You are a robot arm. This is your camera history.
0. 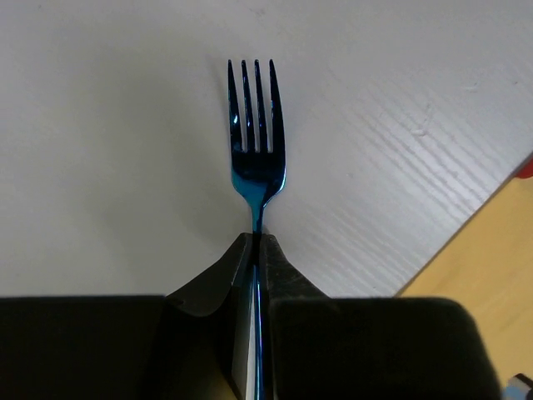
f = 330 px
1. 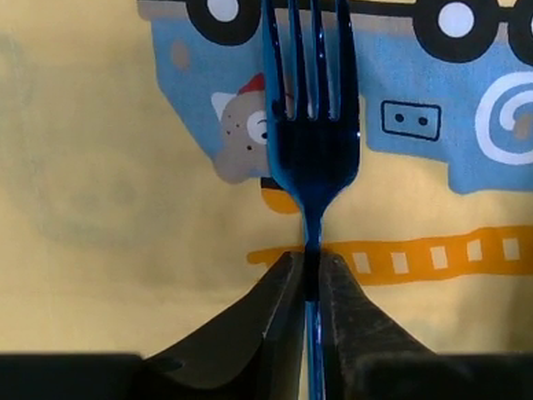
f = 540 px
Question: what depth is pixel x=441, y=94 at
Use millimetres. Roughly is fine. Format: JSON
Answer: {"result_mm": 127}

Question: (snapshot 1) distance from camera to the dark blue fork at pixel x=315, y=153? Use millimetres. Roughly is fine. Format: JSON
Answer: {"result_mm": 136}

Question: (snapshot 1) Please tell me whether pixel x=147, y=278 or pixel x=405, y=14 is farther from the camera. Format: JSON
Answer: {"result": "pixel x=147, y=278"}

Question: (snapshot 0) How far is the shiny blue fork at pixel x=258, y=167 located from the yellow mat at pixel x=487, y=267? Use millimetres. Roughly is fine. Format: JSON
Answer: {"result_mm": 108}

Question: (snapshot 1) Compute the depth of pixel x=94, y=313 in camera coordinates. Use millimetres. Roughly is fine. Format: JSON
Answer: {"result_mm": 168}

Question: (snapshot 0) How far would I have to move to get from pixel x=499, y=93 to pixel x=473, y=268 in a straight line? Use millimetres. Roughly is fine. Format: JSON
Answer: {"result_mm": 73}

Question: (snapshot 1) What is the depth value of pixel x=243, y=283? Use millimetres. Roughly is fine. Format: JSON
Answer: {"result_mm": 155}

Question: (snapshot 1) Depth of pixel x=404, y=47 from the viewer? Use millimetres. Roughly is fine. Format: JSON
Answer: {"result_mm": 126}

